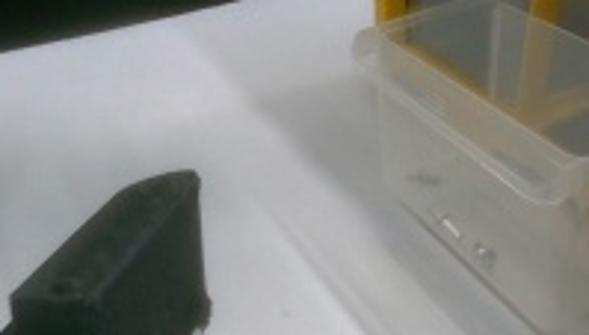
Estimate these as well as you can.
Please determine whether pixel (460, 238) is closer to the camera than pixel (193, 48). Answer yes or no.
Yes.

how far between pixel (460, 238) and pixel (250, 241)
4.2 inches or so.

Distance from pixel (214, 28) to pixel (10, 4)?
Somewhere around 25.2 inches.

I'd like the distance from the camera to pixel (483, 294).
About 10.9 inches from the camera.

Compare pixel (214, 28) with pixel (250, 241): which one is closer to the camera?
Pixel (250, 241).

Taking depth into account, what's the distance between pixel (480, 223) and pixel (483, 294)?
Estimated: 2.0 inches.

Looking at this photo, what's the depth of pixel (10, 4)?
Maybe 40.7 inches.

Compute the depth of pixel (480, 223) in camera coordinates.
9.4 inches, roughly.

